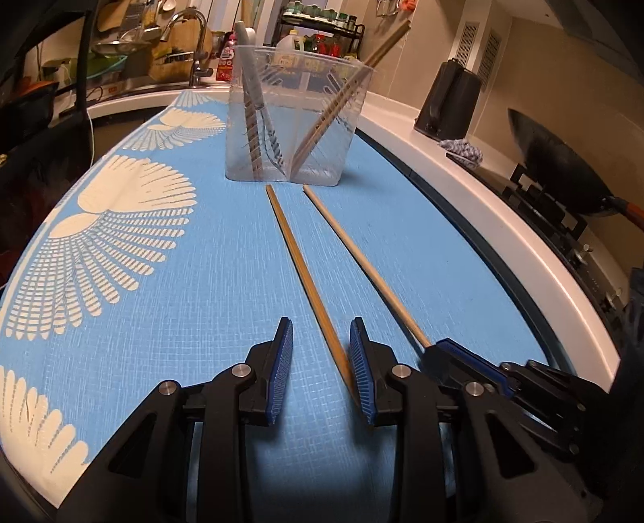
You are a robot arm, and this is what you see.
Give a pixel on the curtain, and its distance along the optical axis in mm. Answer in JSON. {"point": null, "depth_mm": null}
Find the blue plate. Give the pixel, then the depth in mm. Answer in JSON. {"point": null, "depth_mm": null}
